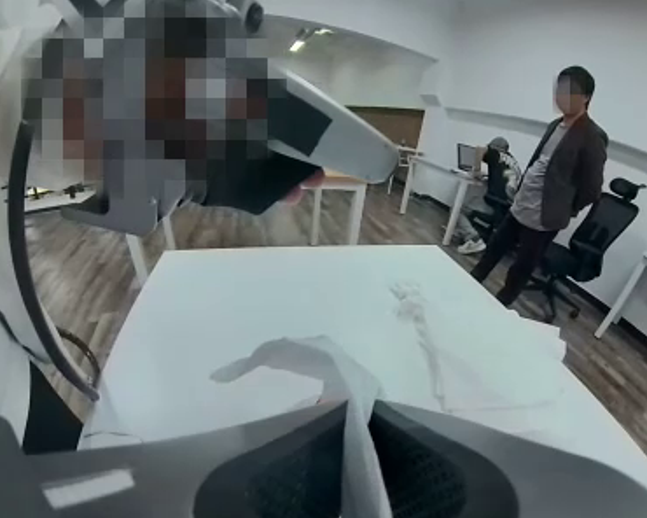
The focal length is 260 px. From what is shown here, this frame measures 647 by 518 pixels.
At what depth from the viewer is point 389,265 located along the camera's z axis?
48.8 centimetres

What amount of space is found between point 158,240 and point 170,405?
2.279 m

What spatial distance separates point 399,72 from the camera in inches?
146.84

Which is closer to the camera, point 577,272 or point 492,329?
point 492,329

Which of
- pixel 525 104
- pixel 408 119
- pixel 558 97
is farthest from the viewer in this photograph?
pixel 408 119

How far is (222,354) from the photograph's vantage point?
0.286 m

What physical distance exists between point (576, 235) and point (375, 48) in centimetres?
428.1

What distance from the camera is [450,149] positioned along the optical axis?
119.87 inches

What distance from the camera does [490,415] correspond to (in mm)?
207

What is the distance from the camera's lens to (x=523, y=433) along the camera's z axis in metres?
0.185

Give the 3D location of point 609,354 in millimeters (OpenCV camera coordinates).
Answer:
(1849, 618, 1057)

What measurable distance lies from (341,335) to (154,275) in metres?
0.320

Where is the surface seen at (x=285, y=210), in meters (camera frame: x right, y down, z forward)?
(-0.390, -0.494, 2.725)

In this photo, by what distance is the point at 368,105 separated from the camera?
14.734 ft

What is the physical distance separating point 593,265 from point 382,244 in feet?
5.373

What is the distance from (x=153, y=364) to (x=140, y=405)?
50 millimetres

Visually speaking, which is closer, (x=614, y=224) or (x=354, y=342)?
(x=354, y=342)

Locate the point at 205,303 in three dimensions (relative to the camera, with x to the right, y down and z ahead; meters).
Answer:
(-0.166, 0.061, 0.361)

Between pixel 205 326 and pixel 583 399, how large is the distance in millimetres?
496

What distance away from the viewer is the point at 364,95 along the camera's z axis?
4328mm

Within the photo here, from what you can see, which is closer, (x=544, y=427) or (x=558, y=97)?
(x=544, y=427)

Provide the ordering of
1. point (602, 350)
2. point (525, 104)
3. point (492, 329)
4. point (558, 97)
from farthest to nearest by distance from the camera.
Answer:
point (525, 104) > point (602, 350) > point (558, 97) > point (492, 329)

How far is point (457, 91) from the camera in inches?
106.61
